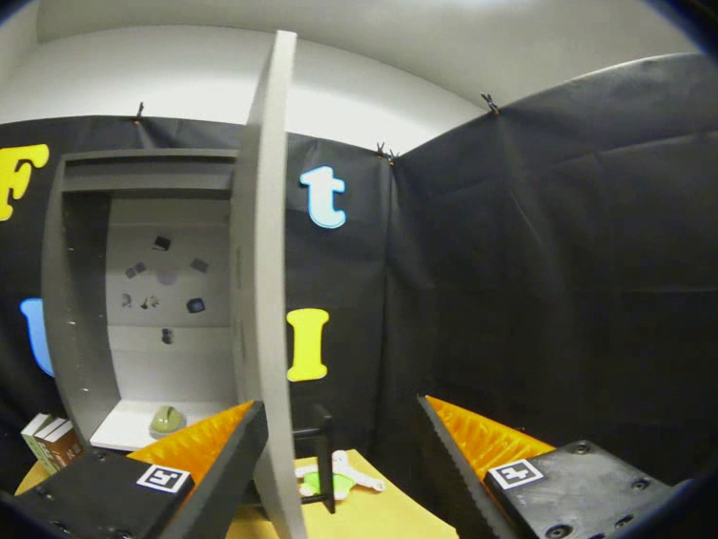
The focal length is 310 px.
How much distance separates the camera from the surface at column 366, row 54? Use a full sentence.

The surface at column 366, row 54 sits 1.621 m from the camera.

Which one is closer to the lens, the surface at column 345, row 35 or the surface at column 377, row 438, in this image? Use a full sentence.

Between the surface at column 345, row 35 and the surface at column 377, row 438, the one closer to the camera is the surface at column 377, row 438.

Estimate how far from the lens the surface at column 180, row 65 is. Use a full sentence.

The distance from the camera to the surface at column 180, row 65 is 0.888 m.

